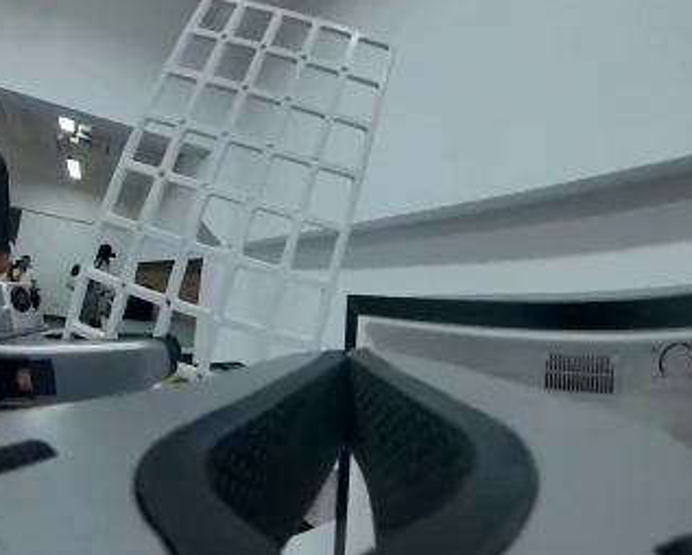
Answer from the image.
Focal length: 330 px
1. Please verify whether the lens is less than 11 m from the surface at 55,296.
Yep.
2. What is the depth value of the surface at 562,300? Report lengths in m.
0.228
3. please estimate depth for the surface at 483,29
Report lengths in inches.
32.6
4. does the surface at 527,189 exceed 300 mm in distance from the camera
Yep.
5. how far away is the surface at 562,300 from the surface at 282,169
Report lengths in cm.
170.1
